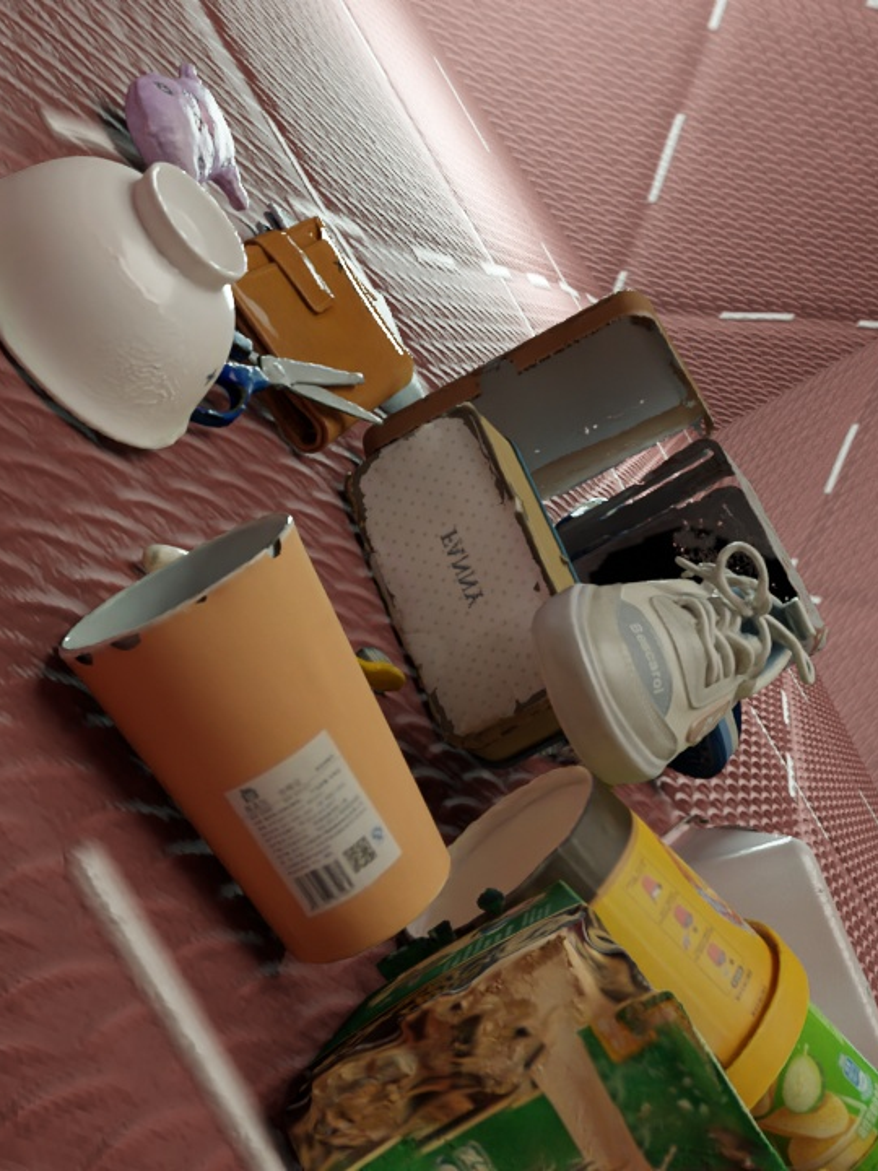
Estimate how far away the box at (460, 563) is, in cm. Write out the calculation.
Opposite edges: (409, 428), (546, 747)
True size parallel to the image plane ~ 17.3 cm
Apparent size = sqrt((546 - 409)**2 + (747 - 428)**2) = 347 px
Focal length ~ 1490 px
Distance = focal length * true size / apparent size = 1490 * 17.3 / 347 = 74.3 cm
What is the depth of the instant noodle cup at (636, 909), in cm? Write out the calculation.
Opposite edges: (453, 840), (804, 1021)
True size parallel to the image plane ~ 14.9 cm
Apparent size = sqrt((804 - 453)**2 + (1021 - 840)**2) = 395 px
Distance = focal length * true size / apparent size = 1490 * 14.9 / 395 = 56.2 cm
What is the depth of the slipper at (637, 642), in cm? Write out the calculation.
Opposite edges: (655, 534), (655, 778)
True size parallel to the image plane ~ 17.0 cm
Apparent size = 778 - 534 = 244 px
Distance = focal length * true size / apparent size = 1490 * 17.0 / 244 = 103.8 cm
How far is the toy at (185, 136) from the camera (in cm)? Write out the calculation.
Opposite edges: (181, 65), (238, 210)
True size parallel to the image plane ~ 8.1 cm
Apparent size = sqrt((238 - 181)**2 + (210 - 65)**2) = 156 px
Distance = focal length * true size / apparent size = 1490 * 8.1 / 156 = 77.4 cm
